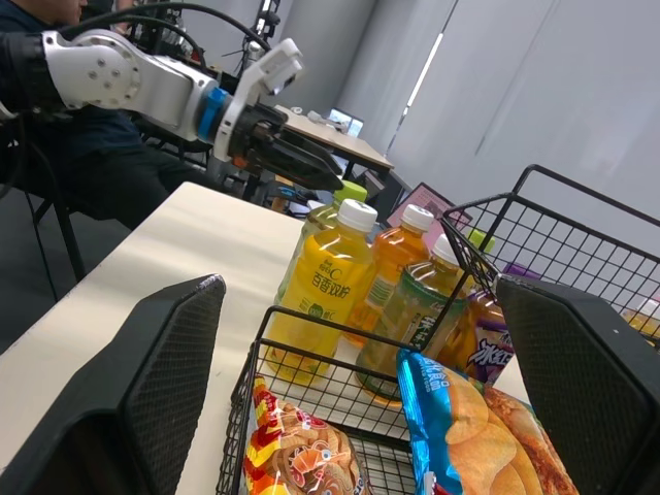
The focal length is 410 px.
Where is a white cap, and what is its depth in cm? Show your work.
Position in the image: (358, 216)
Edges: (339, 208), (374, 221)
Size in the image = √((374 − 339)² + (221 − 208)²) = 37 px
Real size ≈ 3.0 cm
Depth = focal length × real size / size in the image = 410 × 3.0 / 37 = 33.2 cm
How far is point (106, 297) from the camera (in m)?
0.360
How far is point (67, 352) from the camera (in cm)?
29.7
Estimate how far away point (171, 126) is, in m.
0.380
